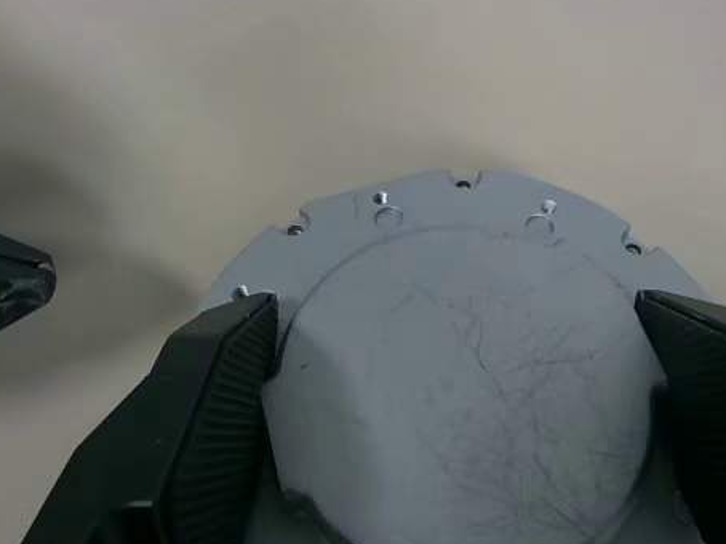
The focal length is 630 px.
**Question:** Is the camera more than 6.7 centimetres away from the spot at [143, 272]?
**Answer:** Yes

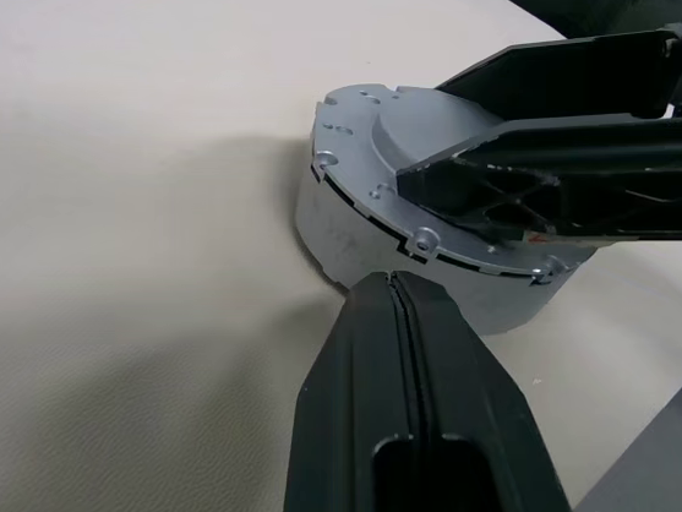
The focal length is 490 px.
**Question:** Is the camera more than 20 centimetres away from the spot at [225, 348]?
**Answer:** No

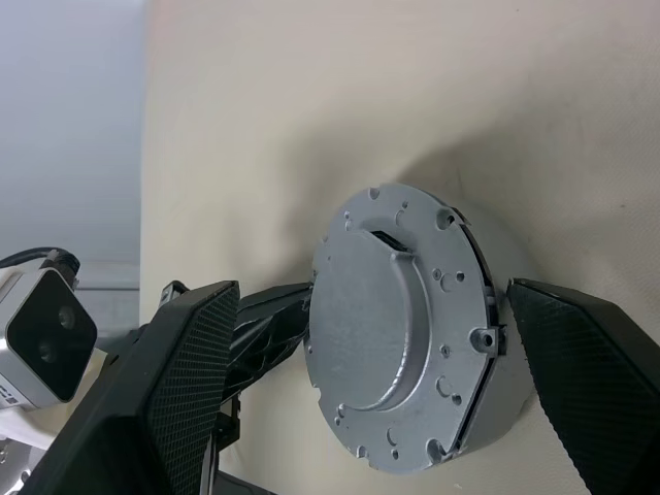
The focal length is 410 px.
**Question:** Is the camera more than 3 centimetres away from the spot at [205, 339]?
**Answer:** Yes

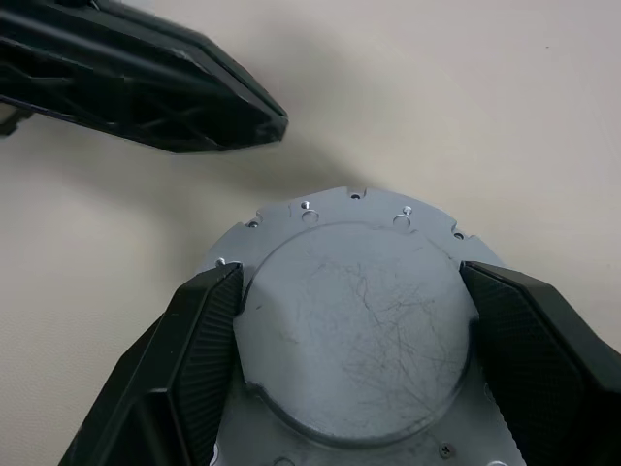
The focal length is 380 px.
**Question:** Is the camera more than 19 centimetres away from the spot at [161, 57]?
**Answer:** No

